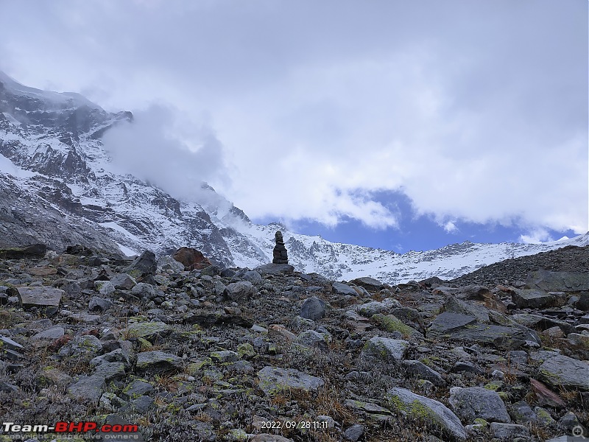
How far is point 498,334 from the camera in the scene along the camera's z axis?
8766 millimetres

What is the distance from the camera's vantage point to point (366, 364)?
7.09 metres

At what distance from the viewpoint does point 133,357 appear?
20.8 feet

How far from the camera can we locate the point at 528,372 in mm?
6520

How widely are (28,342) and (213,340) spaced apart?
3516 millimetres

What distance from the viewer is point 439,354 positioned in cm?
770

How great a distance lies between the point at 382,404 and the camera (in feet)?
17.8

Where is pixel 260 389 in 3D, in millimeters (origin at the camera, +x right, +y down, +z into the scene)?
(-577, 2837, 5641)

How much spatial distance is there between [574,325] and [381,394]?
8505mm

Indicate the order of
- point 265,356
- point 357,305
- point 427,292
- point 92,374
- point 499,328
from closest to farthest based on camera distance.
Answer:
1. point 92,374
2. point 265,356
3. point 499,328
4. point 357,305
5. point 427,292

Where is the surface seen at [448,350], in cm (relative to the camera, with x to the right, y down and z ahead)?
(372, 313, 811)

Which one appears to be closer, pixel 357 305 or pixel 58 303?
pixel 58 303

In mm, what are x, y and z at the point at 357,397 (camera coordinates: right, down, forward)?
(1064, 2980, 5652)

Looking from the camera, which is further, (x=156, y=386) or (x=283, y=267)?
(x=283, y=267)

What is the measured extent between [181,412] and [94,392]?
1.38m

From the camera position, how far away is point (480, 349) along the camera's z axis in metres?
8.20

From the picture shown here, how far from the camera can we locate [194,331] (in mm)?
8297

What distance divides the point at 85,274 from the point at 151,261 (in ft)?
10.5

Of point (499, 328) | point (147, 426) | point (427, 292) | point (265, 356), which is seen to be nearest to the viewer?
point (147, 426)

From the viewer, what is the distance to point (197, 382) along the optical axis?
570 centimetres

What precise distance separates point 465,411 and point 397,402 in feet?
3.47

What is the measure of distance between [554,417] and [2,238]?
84611mm

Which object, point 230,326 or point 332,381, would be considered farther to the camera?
point 230,326
